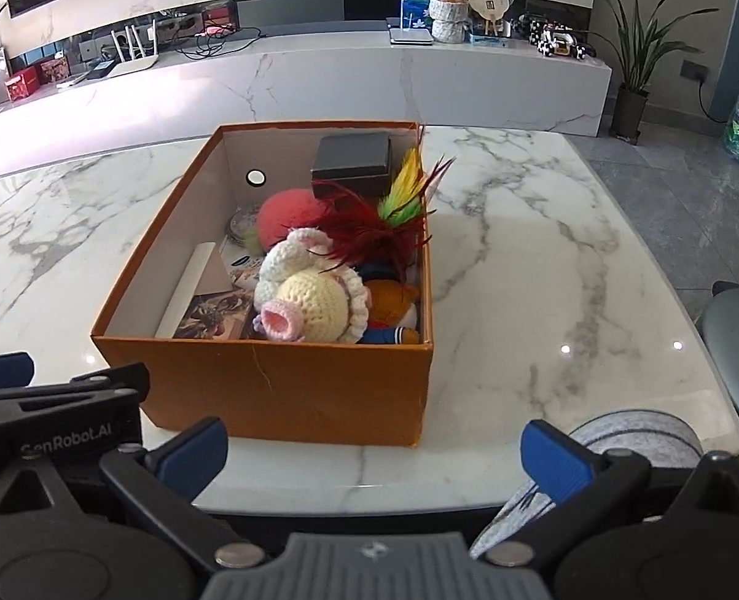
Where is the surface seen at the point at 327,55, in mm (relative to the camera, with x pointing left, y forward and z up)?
(144, 1394, 825)

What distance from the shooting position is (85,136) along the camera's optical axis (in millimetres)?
1530

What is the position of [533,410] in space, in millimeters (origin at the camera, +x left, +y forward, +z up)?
(-131, 343, -88)

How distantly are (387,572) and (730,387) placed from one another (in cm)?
47.2

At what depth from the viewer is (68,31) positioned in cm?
139.7

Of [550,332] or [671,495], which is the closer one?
[671,495]

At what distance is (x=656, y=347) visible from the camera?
38.2 cm

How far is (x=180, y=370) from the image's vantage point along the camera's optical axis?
0.882ft

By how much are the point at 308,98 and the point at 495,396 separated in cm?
143.3

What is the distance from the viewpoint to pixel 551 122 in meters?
1.556

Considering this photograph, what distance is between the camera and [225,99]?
1494 millimetres

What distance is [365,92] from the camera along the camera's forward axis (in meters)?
1.496

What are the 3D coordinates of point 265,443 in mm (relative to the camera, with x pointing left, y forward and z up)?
(78, 328, -107)

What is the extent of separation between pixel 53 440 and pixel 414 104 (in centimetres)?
162.7

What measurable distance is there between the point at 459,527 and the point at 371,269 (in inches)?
8.06

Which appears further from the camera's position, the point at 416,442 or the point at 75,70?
the point at 75,70

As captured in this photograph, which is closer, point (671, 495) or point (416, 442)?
point (671, 495)

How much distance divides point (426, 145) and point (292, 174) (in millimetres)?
242

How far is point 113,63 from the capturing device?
1452 mm

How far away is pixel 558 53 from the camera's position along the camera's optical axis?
1409 millimetres

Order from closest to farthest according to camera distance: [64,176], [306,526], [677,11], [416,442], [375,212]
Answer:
[306,526]
[416,442]
[375,212]
[64,176]
[677,11]

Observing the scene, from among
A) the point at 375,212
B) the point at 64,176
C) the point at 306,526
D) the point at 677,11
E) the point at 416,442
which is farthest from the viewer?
the point at 677,11

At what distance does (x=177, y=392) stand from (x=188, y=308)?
7.4 cm
